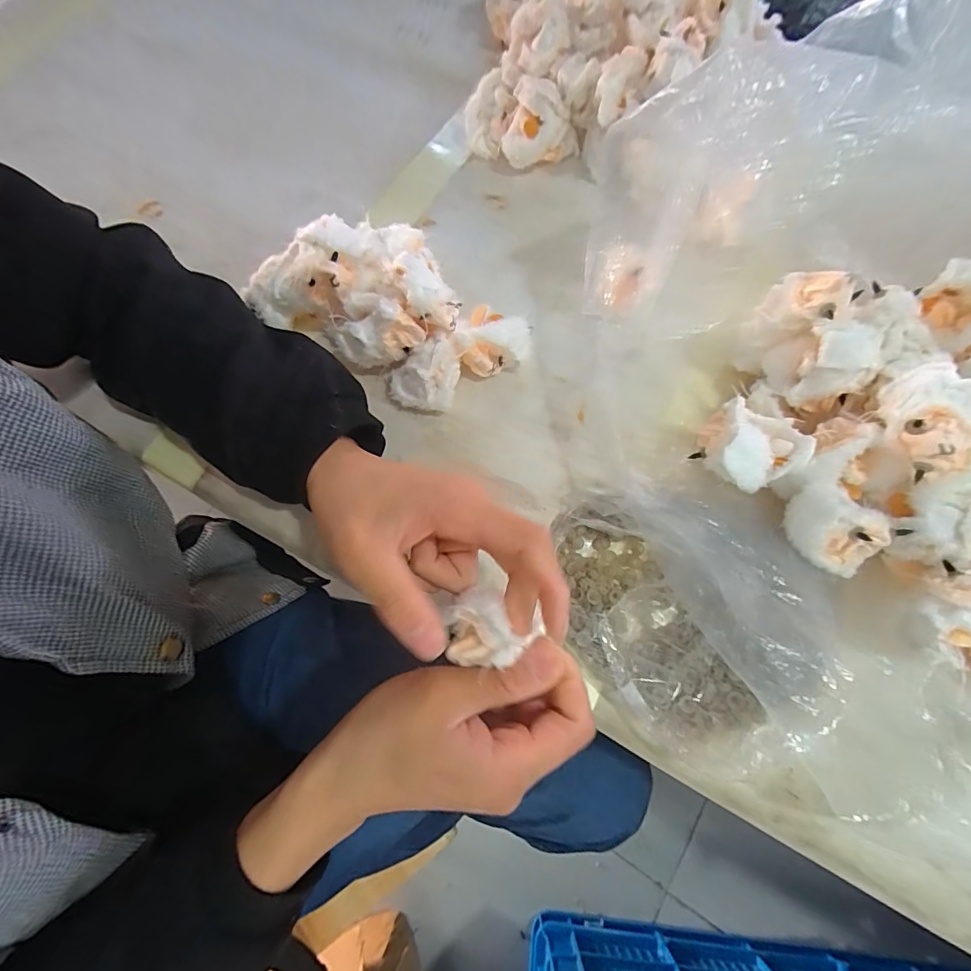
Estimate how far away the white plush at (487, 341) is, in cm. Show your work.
Edge pixels: (454, 341), (532, 341)
Real size ~ 5.8 cm
Size in pixels = 532 - 454 = 78 px
Focal length ~ 460 px
Distance = focal length * real size / size in pixels = 460 * 5.8 / 78 = 34.2 cm
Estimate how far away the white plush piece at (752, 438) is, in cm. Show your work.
Edge pixels: (716, 411), (802, 467)
Real size ~ 6.3 cm
Size in pixels = sqrt((802 - 716)**2 + (467 - 411)**2) = 103 px
Distance = focal length * real size / size in pixels = 460 * 6.3 / 103 = 28.1 cm
